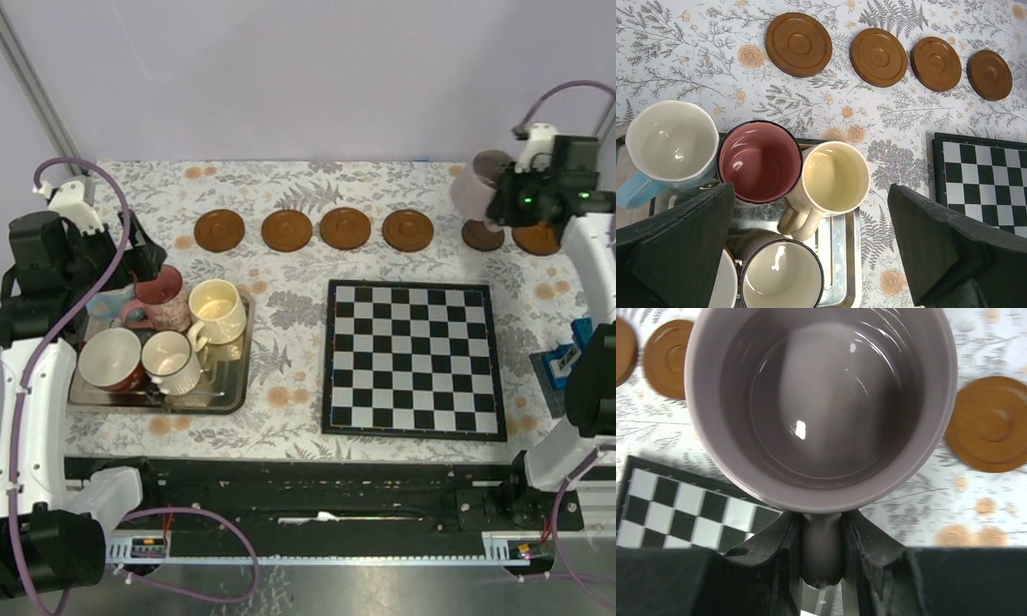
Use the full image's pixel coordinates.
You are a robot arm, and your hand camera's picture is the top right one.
| fingers to the white cup at <781, 276> forward along the gripper's pointing direction | 31 mm. |
| jaw tip to the metal tray at <850, 256> distance | 296 mm. |
| hand lateral shift for the white cup at <781, 276> | Left: 42 mm. |
| TCP approach offset of the cream-yellow cup at <836, 177> | 164 mm. |
| sideways alignment to the pink cup at <761, 161> | Left: 75 mm. |
| the light blue cup at <672, 141> fingertip range | 259 mm. |
| lateral correction for the cream-yellow cup at <836, 177> | Right: 33 mm. |
